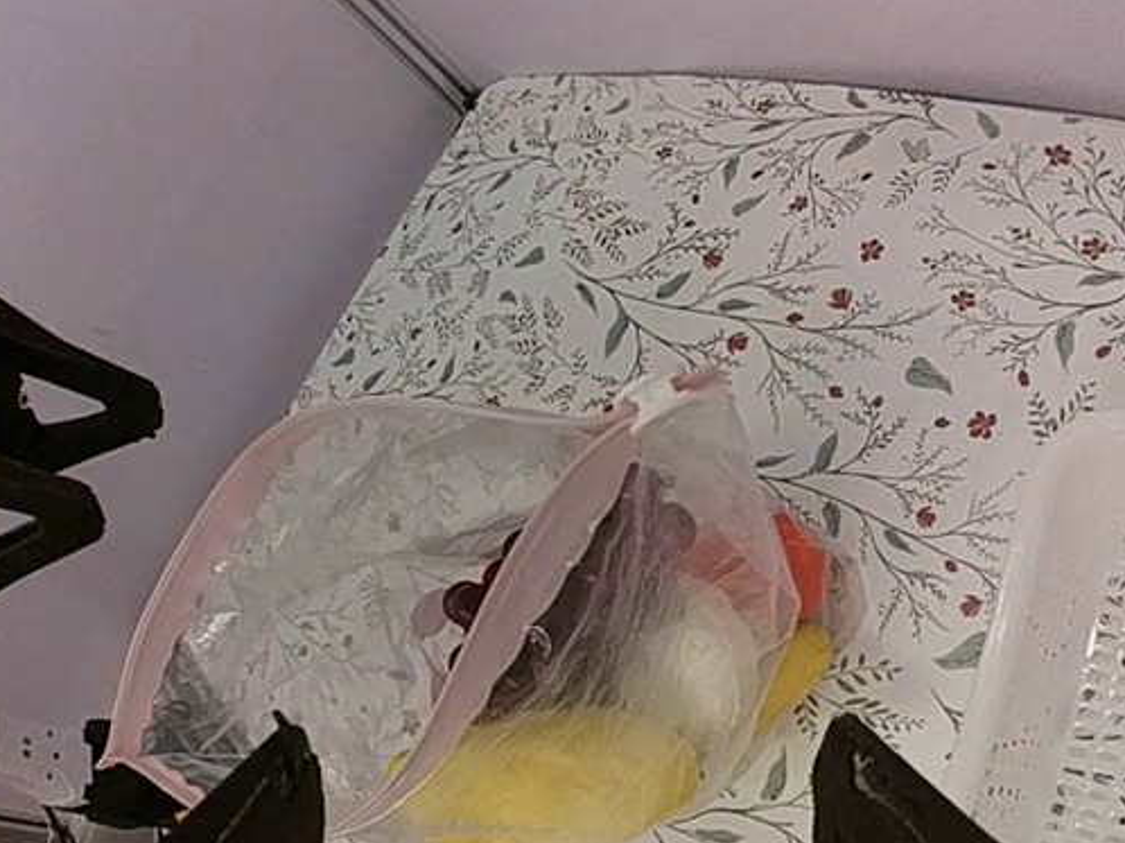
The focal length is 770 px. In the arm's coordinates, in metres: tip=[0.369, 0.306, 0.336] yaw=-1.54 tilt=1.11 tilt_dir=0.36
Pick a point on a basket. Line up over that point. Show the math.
Basket: pixel (1117, 746)
Where the gripper would land: (918, 760)
Offset right in the picture ≈ 0.102 m
Offset up in the picture ≈ -0.017 m
Picture right, in the arm's axes = (cos(yaw), sin(yaw)) = (cos(-1.54), sin(-1.54)) = (0.031, -1.000)
Picture up, in the arm's axes = (-sin(yaw), cos(yaw)) = (1.000, 0.031)
Move = offset right × picture right + offset up × picture up = 0.102 × (0.031, -1.000) + (-0.017) × (1.000, 0.031) = (-0.014, -0.103) m
Goal = tip + move = (0.369, 0.306) + (-0.014, -0.103) = (0.355, 0.203) m
Length of the move = √((-0.014)² + (-0.103)²) = 0.104 m
Already lined up (within 0.02 m)? 0.104 ≥ 0.02, so no
